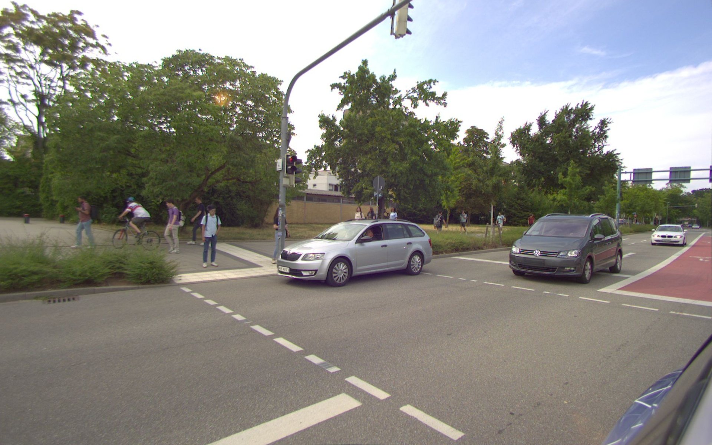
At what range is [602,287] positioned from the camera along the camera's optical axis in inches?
318

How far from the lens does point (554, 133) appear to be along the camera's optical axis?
58401mm

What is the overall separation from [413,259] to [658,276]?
6555 millimetres

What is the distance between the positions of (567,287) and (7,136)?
4781 centimetres

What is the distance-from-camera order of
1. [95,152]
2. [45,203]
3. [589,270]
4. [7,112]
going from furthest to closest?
[7,112], [45,203], [95,152], [589,270]

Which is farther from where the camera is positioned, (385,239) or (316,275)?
(385,239)

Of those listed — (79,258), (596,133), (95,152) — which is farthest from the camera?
(596,133)

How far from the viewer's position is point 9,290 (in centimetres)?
672

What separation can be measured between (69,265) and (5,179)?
32878mm

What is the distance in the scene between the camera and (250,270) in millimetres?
9813

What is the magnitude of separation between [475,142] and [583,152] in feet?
71.7

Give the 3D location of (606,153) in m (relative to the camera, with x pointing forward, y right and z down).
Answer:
(52.83, 36.57, -8.90)

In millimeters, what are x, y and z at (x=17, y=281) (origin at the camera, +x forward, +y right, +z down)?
(6842, -6203, 1124)

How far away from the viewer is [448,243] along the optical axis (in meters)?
15.5

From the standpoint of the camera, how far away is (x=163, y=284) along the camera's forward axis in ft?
25.9

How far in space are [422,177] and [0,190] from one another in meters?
34.7

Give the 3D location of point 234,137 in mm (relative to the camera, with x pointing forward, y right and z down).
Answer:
(12483, -3955, -2623)

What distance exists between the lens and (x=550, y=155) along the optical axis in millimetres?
55487

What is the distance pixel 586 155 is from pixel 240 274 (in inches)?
2251

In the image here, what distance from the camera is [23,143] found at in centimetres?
3777

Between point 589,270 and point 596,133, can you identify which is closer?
point 589,270

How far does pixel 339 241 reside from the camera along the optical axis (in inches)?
329

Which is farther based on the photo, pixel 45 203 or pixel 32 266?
pixel 45 203
